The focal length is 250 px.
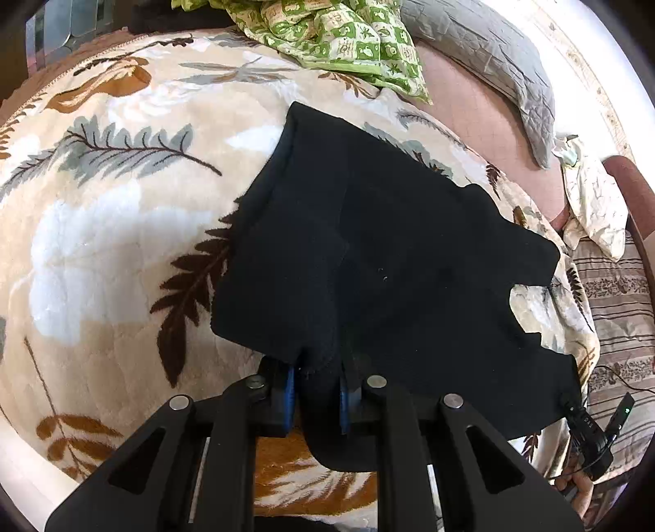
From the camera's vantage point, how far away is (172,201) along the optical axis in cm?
13.2

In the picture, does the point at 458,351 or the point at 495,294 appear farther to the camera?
the point at 495,294

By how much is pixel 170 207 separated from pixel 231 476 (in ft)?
0.458

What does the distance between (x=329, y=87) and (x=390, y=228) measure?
243mm

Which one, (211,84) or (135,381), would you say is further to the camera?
(211,84)

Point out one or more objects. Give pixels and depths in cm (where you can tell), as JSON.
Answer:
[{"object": "striped rug", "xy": [617, 310]}, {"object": "cream leaf-patterned blanket", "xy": [122, 228], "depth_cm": 11.3}, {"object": "grey quilted pillow", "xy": [491, 53]}, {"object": "green patterned cloth", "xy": [348, 37]}]

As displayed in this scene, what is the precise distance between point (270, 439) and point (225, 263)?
0.323 ft

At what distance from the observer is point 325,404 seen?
0.094 metres

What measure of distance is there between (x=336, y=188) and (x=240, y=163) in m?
0.071

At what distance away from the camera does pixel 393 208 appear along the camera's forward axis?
19.4 centimetres

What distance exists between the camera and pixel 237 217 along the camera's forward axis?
0.482ft

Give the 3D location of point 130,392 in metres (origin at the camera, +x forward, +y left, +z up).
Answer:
(0.088, 0.090, -0.062)

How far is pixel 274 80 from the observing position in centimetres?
21.2

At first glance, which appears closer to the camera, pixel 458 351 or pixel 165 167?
pixel 165 167

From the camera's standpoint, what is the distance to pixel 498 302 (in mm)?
201

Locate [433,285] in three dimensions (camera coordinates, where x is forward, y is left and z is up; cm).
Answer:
(17.6, -9.0, -1.4)

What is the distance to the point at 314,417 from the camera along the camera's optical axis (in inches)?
3.75

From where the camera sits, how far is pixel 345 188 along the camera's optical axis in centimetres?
18.3
